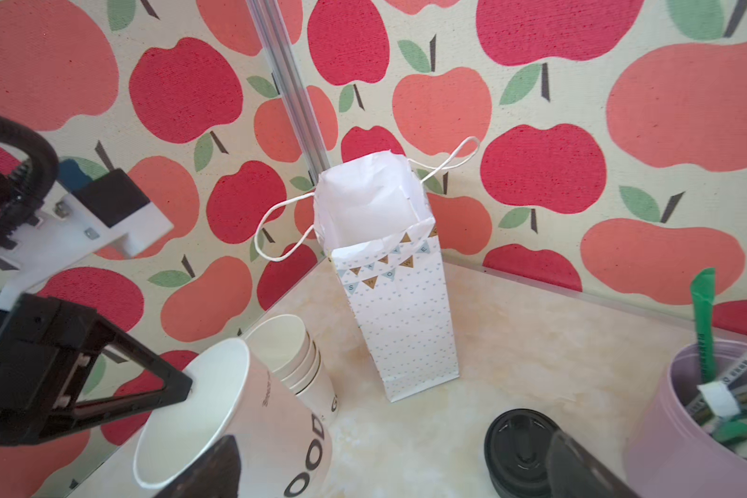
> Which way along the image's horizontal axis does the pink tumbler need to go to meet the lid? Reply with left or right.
left
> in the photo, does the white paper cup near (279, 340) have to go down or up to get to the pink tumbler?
down
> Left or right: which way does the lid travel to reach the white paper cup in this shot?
left
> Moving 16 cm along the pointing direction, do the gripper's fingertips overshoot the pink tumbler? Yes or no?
yes
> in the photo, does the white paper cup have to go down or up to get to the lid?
down
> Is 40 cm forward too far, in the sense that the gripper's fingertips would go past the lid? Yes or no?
yes
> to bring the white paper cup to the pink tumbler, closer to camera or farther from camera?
closer
